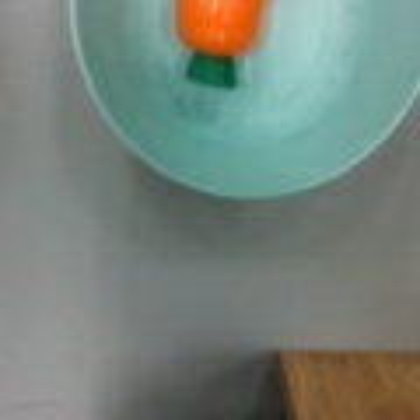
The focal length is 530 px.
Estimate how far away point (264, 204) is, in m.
0.26
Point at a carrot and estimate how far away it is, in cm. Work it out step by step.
Location: (218, 26)
Endpoints: (183, 43), (253, 43)
Apparent span = 253 - 183 = 70 px
Real span: about 2.7 cm
Distance = focal length * real span / apparent span = 530 * 2.7 / 70 = 20.4 cm
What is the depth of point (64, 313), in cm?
26.7
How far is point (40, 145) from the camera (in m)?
0.24
